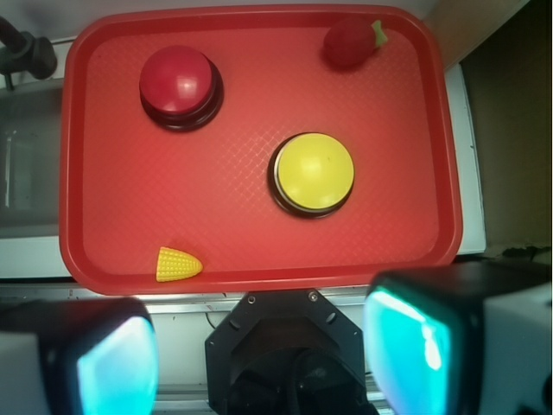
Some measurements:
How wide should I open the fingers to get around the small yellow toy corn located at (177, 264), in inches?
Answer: Around 1.1 in
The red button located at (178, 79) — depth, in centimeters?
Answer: Around 27.1 cm
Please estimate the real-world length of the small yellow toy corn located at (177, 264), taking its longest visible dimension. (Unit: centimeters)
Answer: Around 4.2 cm
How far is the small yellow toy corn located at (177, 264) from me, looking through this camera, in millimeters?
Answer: Around 273 mm
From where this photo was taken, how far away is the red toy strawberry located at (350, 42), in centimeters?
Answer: Around 28.8 cm
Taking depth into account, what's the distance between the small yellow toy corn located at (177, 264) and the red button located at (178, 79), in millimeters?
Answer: Around 178 mm
